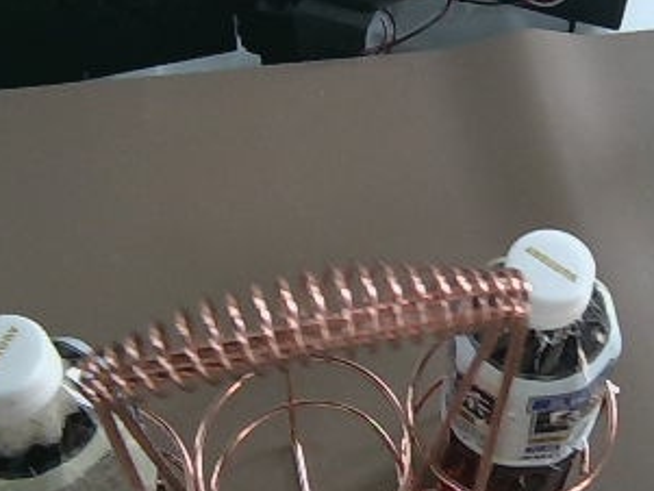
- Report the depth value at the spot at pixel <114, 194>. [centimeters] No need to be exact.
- It's 60 cm away.
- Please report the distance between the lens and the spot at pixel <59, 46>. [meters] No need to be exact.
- 0.69 m.
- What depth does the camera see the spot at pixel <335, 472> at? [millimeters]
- Maybe 514 mm.
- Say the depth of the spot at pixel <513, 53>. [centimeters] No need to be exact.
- The depth is 65 cm.
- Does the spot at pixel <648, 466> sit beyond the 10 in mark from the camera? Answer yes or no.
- Yes
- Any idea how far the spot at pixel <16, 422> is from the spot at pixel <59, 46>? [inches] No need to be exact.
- It's about 17 in.
